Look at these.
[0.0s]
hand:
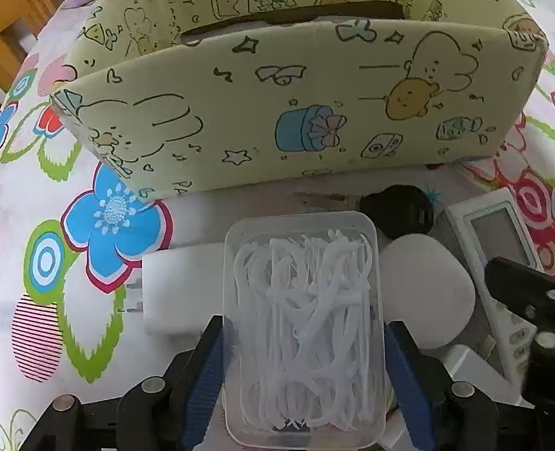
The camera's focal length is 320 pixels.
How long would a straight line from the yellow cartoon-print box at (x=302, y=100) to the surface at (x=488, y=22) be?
About 10.7 cm.
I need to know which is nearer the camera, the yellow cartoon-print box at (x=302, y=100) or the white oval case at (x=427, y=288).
The yellow cartoon-print box.
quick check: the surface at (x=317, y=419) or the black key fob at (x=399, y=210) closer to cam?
The surface at (x=317, y=419).
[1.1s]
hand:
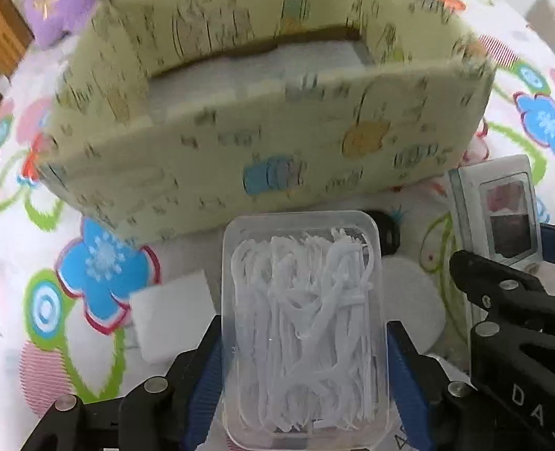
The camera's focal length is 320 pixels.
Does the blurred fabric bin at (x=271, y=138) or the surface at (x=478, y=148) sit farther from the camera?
The surface at (x=478, y=148).
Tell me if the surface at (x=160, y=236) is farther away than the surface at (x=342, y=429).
Yes.
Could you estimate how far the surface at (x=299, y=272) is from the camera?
About 11.1 cm.
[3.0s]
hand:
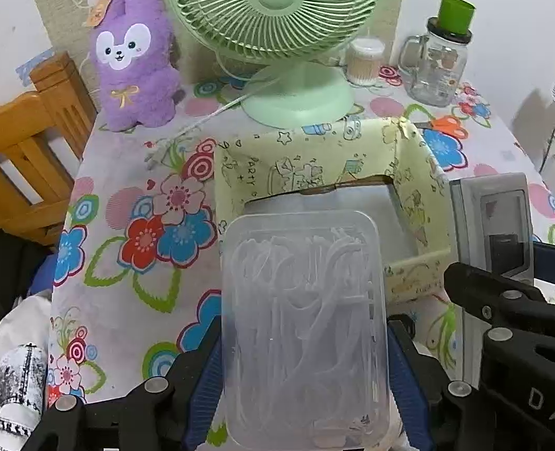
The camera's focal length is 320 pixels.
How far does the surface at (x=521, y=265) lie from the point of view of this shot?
About 12.0 cm.
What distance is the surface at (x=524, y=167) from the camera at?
About 38.9 cm.
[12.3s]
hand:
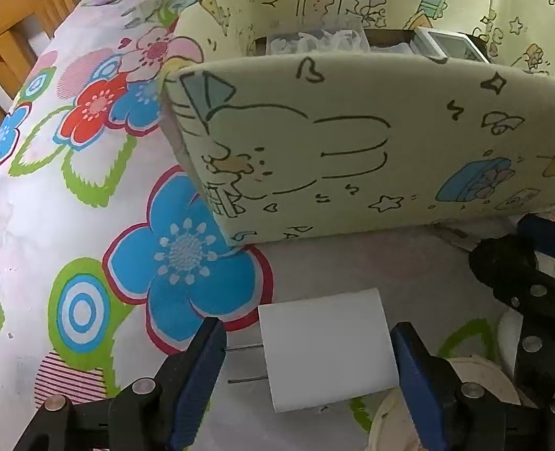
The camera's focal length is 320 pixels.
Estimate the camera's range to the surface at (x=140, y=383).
About 7.3 cm.
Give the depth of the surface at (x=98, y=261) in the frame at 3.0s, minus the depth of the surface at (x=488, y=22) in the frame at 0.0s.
23.2 cm.
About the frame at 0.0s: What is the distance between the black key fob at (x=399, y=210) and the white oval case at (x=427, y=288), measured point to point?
About 4.4 cm.
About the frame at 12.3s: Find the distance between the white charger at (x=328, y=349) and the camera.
About 10.2 cm.
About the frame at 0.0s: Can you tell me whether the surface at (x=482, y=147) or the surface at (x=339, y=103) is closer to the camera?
The surface at (x=339, y=103).
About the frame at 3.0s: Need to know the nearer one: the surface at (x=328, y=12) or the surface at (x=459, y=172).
The surface at (x=328, y=12).
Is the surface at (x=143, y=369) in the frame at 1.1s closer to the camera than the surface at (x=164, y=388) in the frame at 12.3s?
No.
